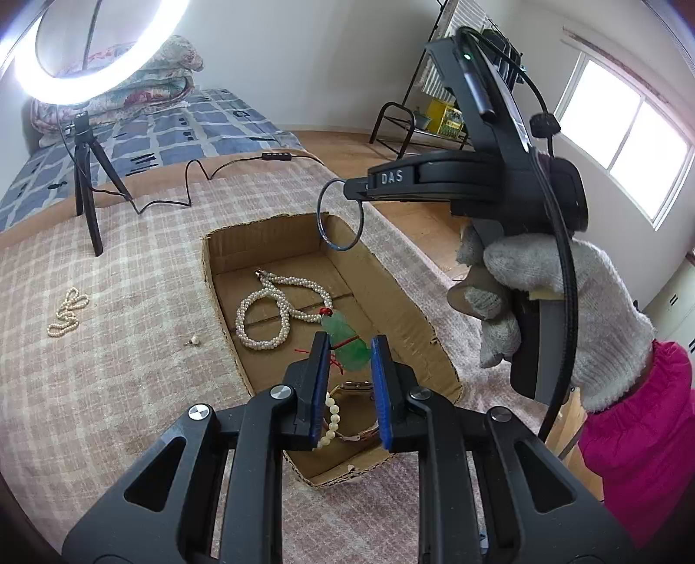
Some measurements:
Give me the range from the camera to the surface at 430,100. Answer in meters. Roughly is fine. Roughly 1.80 meters.
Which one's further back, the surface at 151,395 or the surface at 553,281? The surface at 151,395.
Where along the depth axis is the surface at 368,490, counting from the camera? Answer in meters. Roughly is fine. Roughly 0.18 meters.
